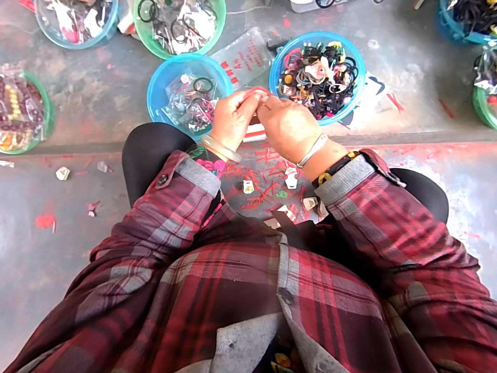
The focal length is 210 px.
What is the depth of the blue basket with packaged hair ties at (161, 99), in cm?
58.4
